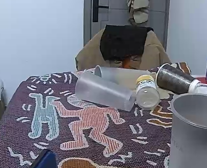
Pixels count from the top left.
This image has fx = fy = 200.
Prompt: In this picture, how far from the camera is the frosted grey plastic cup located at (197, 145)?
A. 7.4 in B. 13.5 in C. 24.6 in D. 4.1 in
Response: A

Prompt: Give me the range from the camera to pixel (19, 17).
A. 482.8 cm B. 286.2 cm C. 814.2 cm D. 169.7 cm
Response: D

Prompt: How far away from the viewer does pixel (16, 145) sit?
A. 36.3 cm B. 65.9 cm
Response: A

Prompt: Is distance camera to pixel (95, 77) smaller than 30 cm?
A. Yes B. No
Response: B

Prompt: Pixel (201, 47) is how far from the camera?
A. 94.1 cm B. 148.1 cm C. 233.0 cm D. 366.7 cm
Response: B

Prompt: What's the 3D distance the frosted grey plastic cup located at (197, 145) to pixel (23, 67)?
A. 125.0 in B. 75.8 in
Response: B

